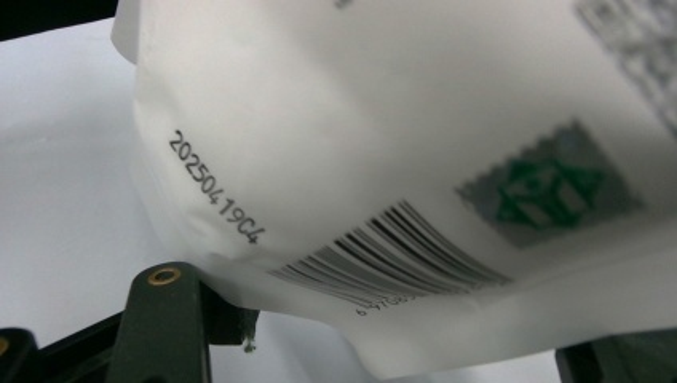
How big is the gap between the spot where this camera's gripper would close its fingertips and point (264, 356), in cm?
6.0

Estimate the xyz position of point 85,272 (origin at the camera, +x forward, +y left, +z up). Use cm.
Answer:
(13.8, 10.1, -3.3)

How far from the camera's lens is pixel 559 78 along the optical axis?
0.133 ft

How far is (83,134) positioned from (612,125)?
0.235 metres

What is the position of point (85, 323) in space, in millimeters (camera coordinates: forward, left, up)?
(123, 90, -47)

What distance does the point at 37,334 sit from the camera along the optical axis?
11.8 centimetres

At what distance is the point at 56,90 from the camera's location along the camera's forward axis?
0.735 ft

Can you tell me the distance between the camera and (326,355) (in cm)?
11.6

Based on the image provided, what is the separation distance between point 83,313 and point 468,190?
144 mm

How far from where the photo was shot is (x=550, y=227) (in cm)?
4.7

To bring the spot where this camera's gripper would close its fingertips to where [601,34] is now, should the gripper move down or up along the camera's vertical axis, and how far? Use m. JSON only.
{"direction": "up", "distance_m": 0.024}

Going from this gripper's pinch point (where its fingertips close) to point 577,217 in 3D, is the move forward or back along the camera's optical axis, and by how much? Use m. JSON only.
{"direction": "back", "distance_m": 0.068}

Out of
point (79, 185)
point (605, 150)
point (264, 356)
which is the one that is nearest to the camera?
point (605, 150)

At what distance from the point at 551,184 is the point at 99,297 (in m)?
0.152

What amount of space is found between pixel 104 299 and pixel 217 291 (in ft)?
0.268

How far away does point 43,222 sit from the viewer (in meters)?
0.155

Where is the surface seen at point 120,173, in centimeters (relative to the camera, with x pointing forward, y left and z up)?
(17.4, 11.0, 0.9)

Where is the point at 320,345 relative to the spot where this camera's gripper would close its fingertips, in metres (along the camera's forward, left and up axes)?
(0.006, 0.015, -0.046)

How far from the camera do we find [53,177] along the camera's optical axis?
0.566 ft

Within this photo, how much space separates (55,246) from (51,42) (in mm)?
211

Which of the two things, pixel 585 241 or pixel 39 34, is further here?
pixel 39 34

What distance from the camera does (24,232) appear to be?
0.496 feet

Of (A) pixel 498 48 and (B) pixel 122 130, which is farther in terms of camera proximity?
(B) pixel 122 130

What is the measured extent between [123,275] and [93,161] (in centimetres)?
7.8

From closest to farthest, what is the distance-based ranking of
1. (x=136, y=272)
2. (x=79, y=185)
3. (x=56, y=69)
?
1. (x=136, y=272)
2. (x=79, y=185)
3. (x=56, y=69)

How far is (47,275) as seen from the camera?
0.452 ft
